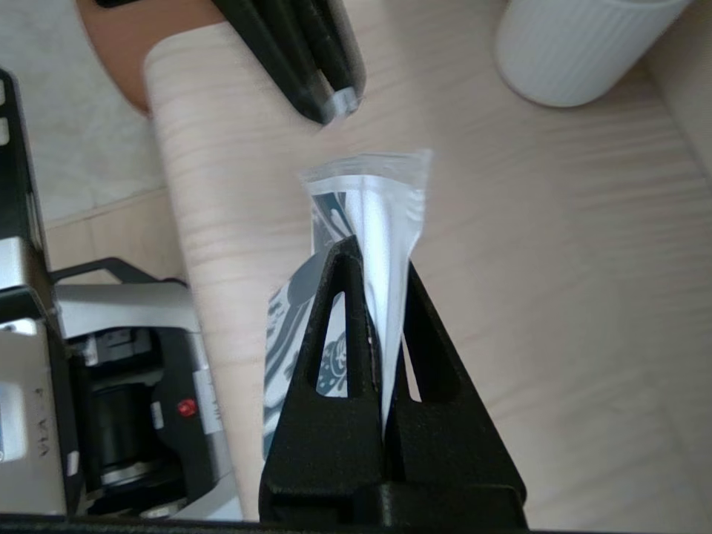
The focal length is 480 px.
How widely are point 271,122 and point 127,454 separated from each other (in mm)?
715

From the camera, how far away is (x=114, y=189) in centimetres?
120.2

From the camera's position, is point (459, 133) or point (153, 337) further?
point (153, 337)

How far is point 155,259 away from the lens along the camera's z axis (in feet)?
3.752

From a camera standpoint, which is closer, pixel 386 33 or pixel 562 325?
pixel 562 325

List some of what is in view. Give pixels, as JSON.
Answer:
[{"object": "bag", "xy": [374, 215]}]

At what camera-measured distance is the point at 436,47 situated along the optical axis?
35.0 centimetres

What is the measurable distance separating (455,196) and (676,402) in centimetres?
17.2

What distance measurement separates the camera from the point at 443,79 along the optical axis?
343 millimetres

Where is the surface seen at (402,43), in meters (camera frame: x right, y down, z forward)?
(0.034, -0.165, 0.350)

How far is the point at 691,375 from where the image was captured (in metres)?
0.278

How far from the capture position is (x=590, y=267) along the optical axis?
30.2 centimetres

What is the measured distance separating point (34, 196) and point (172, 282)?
14.58 inches

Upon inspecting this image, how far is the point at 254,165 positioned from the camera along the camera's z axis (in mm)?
317

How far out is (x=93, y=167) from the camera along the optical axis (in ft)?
4.013

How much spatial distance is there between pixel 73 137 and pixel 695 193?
1405 mm

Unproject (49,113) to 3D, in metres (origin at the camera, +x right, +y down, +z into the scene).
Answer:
(-0.872, -0.438, 1.281)

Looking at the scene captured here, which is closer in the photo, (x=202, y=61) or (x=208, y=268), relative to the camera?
(x=208, y=268)
